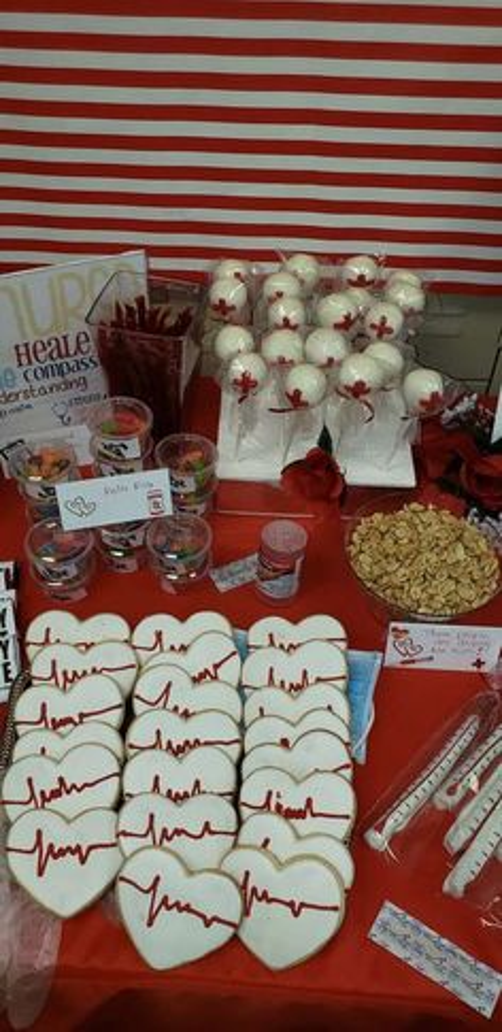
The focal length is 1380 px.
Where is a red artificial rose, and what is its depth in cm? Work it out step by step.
Position in the image: (313, 477)
Edges: (283, 471), (343, 484)
Span in the image = sqrt((343 - 283)^2 + (484 - 471)^2) = 61 px
Real span ≈ 5.4 cm
Depth = focal length * real span / span in the image = 1380 * 5.4 / 61 = 122.2 cm
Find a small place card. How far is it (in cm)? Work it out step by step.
Position in the image: (113, 498)
Edges: (60, 507), (169, 492)
Span in the image = sqrt((169 - 60)^2 + (507 - 492)^2) = 110 px
Real span ≈ 9.6 cm
Depth = focal length * real span / span in the image = 1380 * 9.6 / 110 = 120.4 cm
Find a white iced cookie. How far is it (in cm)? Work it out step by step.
Position in the image: (175, 909)
Edges: (118, 879), (230, 937)
Span in the image = sqrt((230 - 118)^2 + (937 - 879)^2) = 126 px
Real span ≈ 9.5 cm
Depth = focal length * real span / span in the image = 1380 * 9.5 / 126 = 104.0 cm
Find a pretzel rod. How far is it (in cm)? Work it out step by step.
Position in the image: (422, 786)
Edges: (373, 847), (477, 718)
Span in the image = sqrt((477 - 373)^2 + (847 - 718)^2) = 166 px
Real span ≈ 13.3 cm
Depth = focal length * real span / span in the image = 1380 * 13.3 / 166 = 110.6 cm
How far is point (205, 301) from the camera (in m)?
1.350
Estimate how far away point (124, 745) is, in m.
1.124
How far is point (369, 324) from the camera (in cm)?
129.6
